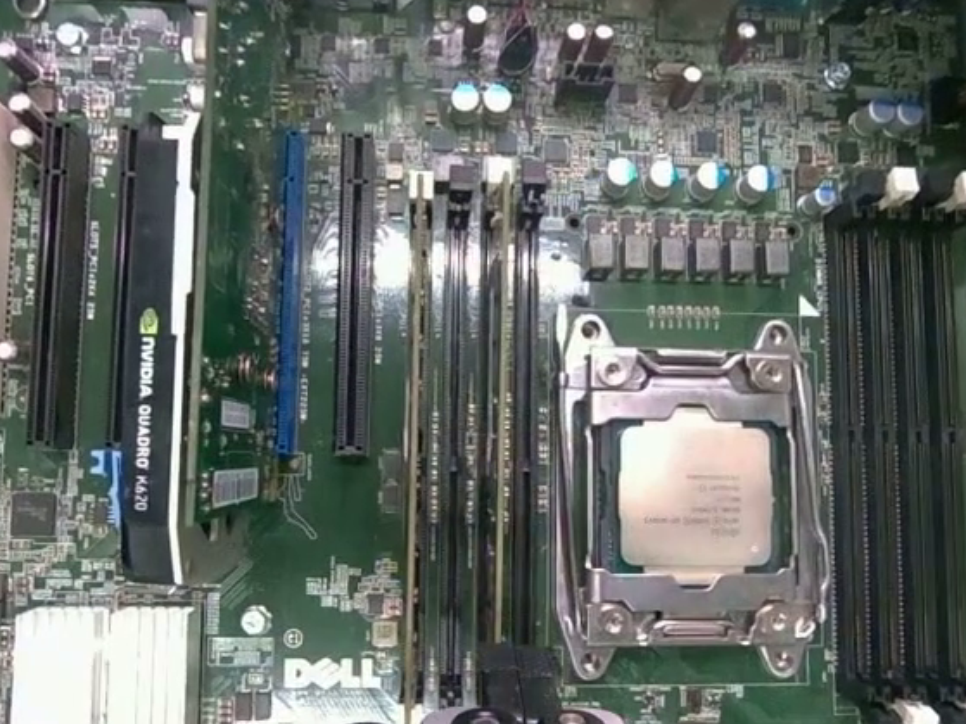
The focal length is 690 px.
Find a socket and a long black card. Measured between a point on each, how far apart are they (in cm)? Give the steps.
Socket: pixel (693, 489), depth ≈ 19.0 cm
Long black card: pixel (154, 422), depth ≈ 12.2 cm
Gap across the image ≈ 12.0 cm
Depth gap = 19.0 − 12.2 = 6.8 cm
Distance = √(gap across the image² + depth gap²) = √(12.0² + 6.8²) = 13.8 cm
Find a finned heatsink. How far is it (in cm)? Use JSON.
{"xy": [102, 681], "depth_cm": 17.4}
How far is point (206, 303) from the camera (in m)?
0.126
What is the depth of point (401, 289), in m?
0.197
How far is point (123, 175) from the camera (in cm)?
18.6
